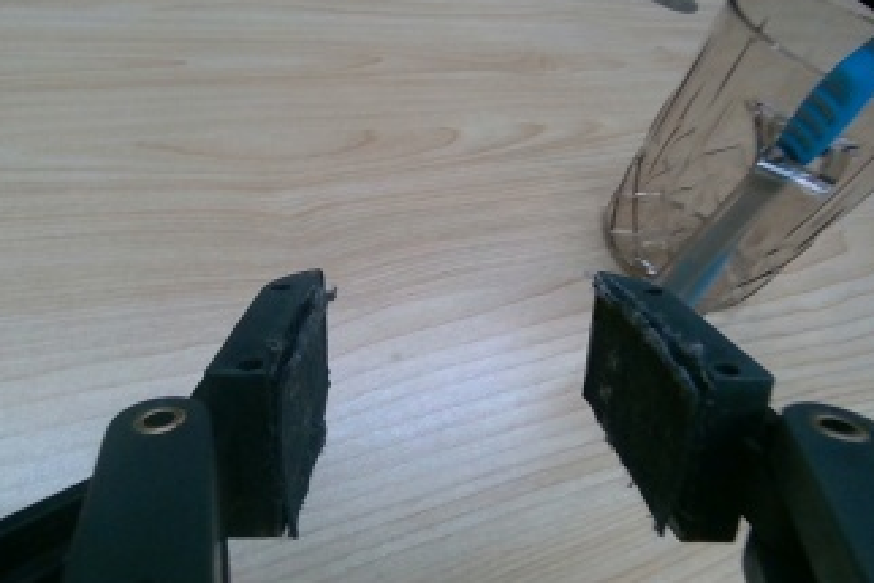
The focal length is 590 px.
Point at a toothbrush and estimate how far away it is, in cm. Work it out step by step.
Location: (842, 90)
Edge pixels: (799, 105), (836, 137)
Size in the image = sqrt((836 - 799)^2 + (137 - 105)^2) = 49 px
Physical size ≈ 1.2 cm
Depth = focal length * physical size / size in the image = 590 * 1.2 / 49 = 14.4 cm
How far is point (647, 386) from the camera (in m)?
0.083
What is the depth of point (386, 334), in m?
0.201
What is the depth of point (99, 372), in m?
0.171
